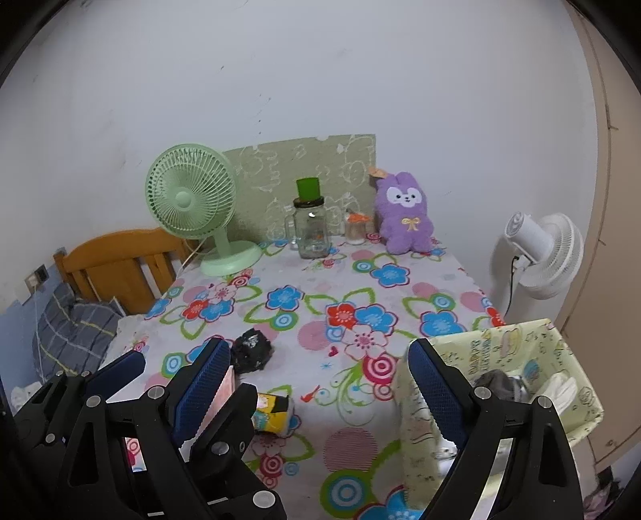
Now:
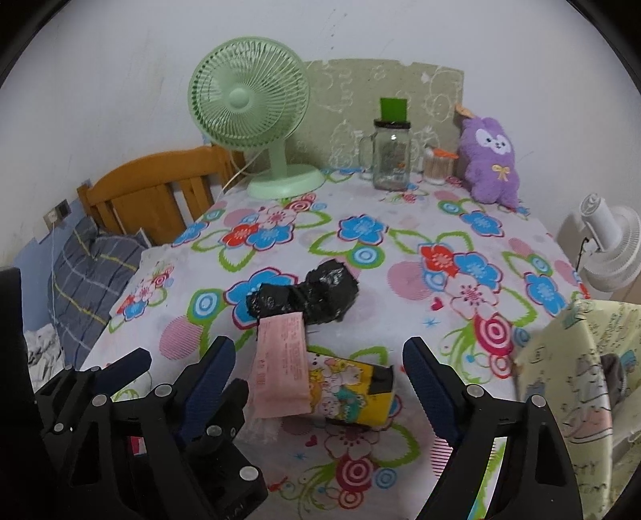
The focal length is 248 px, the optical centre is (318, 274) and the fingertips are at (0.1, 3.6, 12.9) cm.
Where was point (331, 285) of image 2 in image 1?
[250, 347]
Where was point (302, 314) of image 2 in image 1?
[233, 367]
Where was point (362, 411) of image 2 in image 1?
[267, 423]
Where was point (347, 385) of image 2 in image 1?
[259, 408]
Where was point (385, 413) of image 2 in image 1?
[283, 424]
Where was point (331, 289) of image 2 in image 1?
[251, 349]
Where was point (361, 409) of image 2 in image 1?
[266, 422]
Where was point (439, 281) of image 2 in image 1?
[338, 333]
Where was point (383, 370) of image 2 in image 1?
[282, 398]
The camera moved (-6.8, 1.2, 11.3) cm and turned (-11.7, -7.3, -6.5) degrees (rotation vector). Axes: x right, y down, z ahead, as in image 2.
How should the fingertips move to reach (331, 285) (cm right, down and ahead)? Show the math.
In image 1: (250, 347)
Lens distortion: too large to triangulate
Estimated depth ≈ 22.3 cm
Right of the camera = (x − centre x) × depth / focal length = (331 − 318) × 22.3 / 248 = 1.2 cm
Down from the camera = (y − centre y) × depth / focal length = (285 − 274) × 22.3 / 248 = 1.0 cm
From the fingertips = (right, down, depth) − fingertips = (1.2, 1.0, 22.3) − (0.1, 3.6, 12.9) = (1.1, -2.6, 9.4) cm
Would the fingertips close on that exact spot? no
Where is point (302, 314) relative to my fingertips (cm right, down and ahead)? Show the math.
In image 1: (233, 367)
Lens distortion: too large to triangulate
Estimated depth ≈ 21.1 cm
Right of the camera = (x − centre x) × depth / focal length = (302 − 318) × 21.1 / 248 = -1.4 cm
Down from the camera = (y − centre y) × depth / focal length = (314 − 274) × 21.1 / 248 = 3.4 cm
From the fingertips = (right, down, depth) − fingertips = (-1.4, 3.4, 21.1) − (0.1, 3.6, 12.9) = (-1.5, -0.2, 8.2) cm
Would the fingertips close on that exact spot? no
